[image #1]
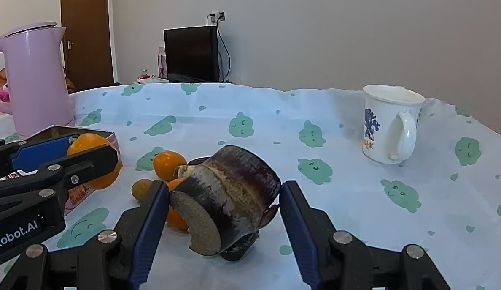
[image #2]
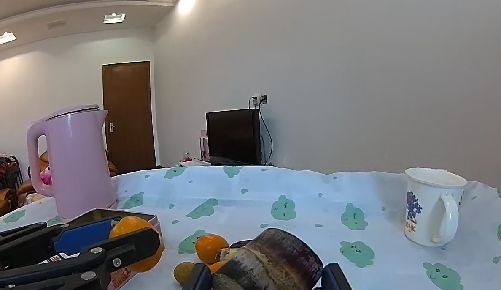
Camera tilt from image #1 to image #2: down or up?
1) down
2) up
2
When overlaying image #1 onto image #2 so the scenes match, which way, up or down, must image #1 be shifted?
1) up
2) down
2
